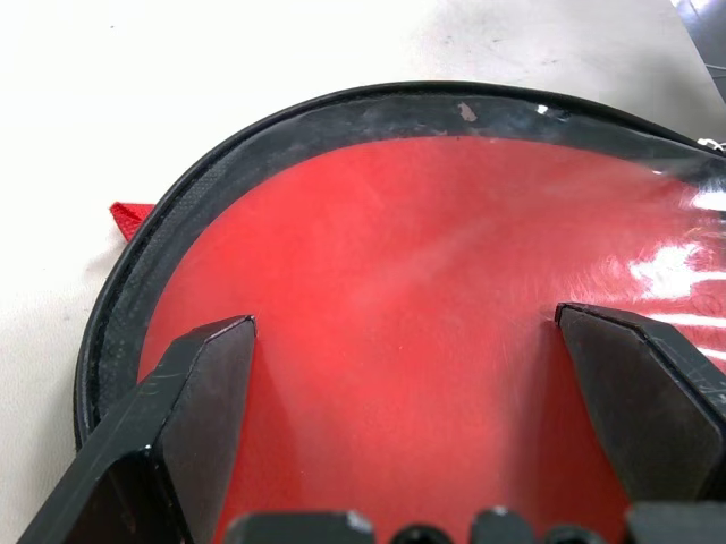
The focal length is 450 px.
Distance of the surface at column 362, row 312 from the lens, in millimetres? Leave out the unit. 108
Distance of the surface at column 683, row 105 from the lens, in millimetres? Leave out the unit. 177
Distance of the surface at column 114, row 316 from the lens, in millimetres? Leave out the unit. 103
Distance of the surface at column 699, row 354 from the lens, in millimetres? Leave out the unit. 70
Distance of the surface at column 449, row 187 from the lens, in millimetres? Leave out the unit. 129
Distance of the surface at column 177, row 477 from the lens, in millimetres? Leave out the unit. 62
